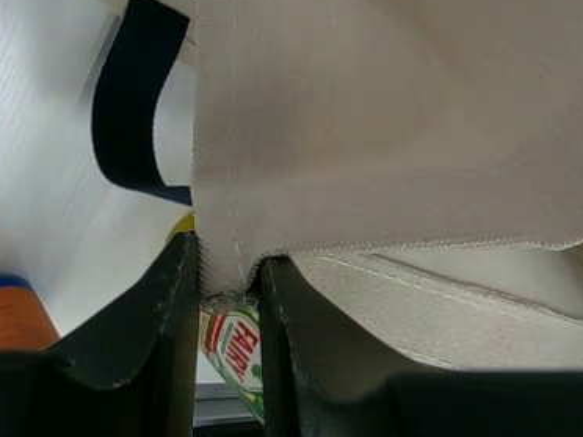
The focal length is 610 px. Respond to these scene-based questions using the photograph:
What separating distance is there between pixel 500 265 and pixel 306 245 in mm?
103

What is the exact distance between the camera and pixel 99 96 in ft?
0.884

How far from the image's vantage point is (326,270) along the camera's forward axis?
175mm

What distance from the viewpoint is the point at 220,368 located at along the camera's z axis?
0.385 m

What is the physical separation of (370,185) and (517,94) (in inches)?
1.82

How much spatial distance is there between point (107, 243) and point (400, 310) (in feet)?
0.746

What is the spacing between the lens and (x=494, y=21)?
0.163 m

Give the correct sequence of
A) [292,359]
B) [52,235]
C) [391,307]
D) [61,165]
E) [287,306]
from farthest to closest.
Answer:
[52,235], [61,165], [391,307], [287,306], [292,359]

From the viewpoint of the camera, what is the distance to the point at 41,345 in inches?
11.95

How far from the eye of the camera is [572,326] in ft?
0.757

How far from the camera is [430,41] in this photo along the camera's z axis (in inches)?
6.67

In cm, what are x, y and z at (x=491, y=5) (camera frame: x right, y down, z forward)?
(5.3, -5.6, 16.4)

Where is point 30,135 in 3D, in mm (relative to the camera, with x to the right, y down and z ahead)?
(-130, -41, 290)

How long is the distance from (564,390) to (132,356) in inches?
2.20

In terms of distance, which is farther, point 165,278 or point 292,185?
point 292,185

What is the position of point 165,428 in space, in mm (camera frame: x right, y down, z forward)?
(-14, 23, 67)

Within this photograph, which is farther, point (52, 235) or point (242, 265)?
point (52, 235)

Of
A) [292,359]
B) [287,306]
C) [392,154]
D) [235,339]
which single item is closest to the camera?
[292,359]

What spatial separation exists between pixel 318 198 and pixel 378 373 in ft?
0.235

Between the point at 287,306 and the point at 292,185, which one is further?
the point at 292,185

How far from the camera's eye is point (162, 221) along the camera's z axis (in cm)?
38.5

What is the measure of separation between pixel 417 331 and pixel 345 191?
6.6cm

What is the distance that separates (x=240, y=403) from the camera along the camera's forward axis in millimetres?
578
